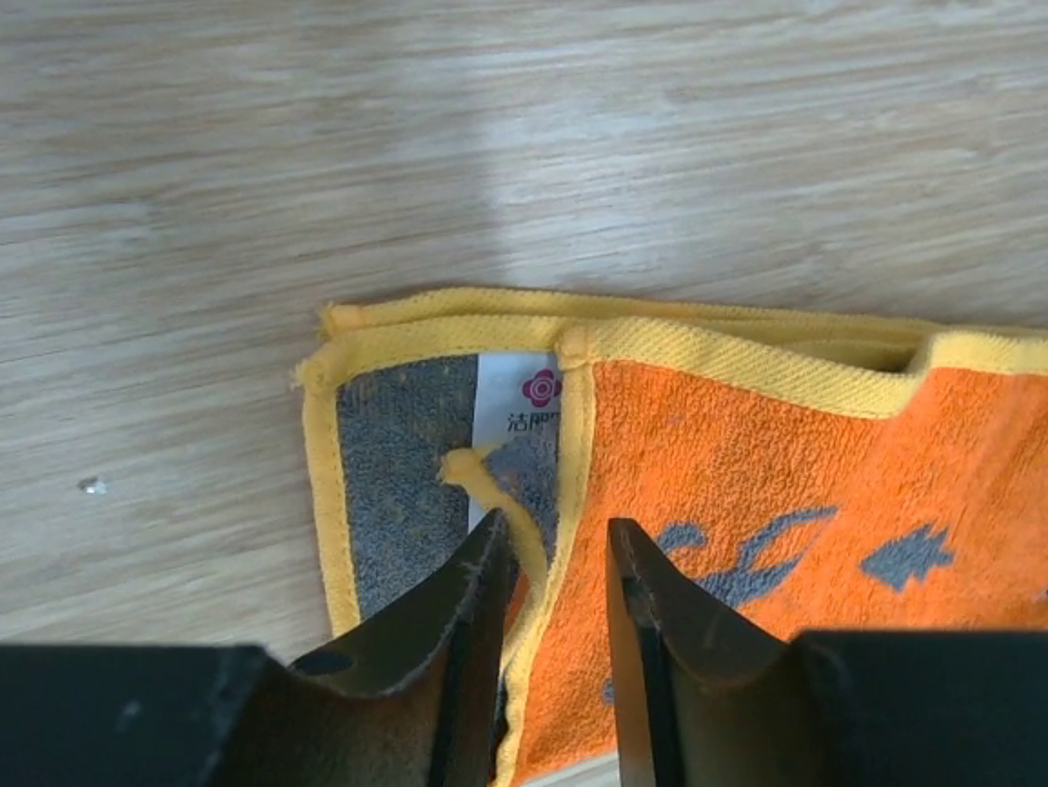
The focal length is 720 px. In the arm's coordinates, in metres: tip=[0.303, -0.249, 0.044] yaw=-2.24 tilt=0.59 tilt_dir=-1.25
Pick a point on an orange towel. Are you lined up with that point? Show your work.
Orange towel: at (832, 491)
Spot straight below the gripper: (528, 481)
Offset right in the image ≈ 0.083 m
Offset up in the image ≈ -0.012 m
Image right, in the arm's axes = (cos(yaw), sin(yaw)) = (cos(-2.24), sin(-2.24)) = (-0.620, -0.784)
Image up, in the arm's axes = (-sin(yaw), cos(yaw)) = (0.784, -0.620)
Move = offset right × image right + offset up × image up = 0.083 × (-0.620, -0.784) + (-0.012) × (0.784, -0.620) = (-0.061, -0.058) m
New position = tip + move = (0.303, -0.249) + (-0.061, -0.058) = (0.242, -0.307) m
Length of the move = √((-0.061)² + (-0.058)²) = 0.084 m
Lined up (within 0.02 m)? 0.084 ≥ 0.02, so no
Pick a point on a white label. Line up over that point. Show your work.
White label: at (516, 386)
Spot straight below the gripper: (528, 481)
Offset right in the image ≈ -0.001 m
Offset up in the image ≈ 0.024 m
Image right, in the arm's axes = (cos(yaw), sin(yaw)) = (cos(-2.24), sin(-2.24)) = (-0.620, -0.784)
Image up, in the arm's axes = (-sin(yaw), cos(yaw)) = (0.784, -0.620)
Move = offset right × image right + offset up × image up = -0.001 × (-0.620, -0.784) + 0.024 × (0.784, -0.620) = (0.019, -0.014) m
New position = tip + move = (0.303, -0.249) + (0.019, -0.014) = (0.322, -0.263) m
Length of the move = √(0.019² + (-0.014)²) = 0.024 m
Lined up before the move (within 0.02 m)? 0.024 ≥ 0.02, so no
